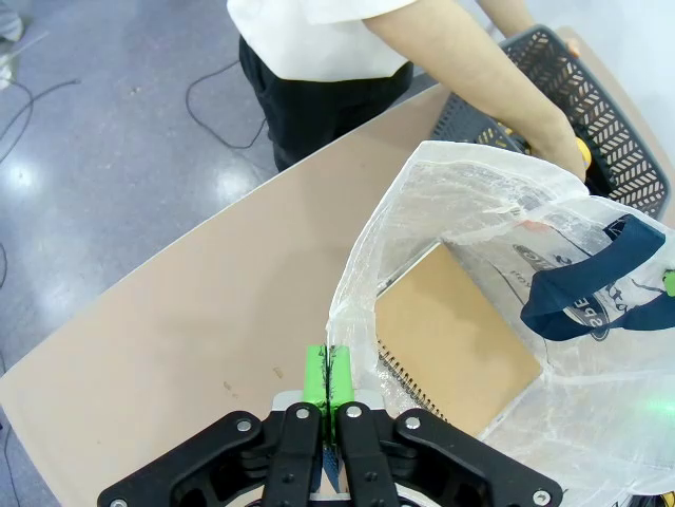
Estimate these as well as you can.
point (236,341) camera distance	40.6 cm.
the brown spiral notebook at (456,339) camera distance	41.2 cm.
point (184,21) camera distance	143.1 cm.
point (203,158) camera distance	132.4 cm.
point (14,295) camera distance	117.8 cm.
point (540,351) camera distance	40.7 cm.
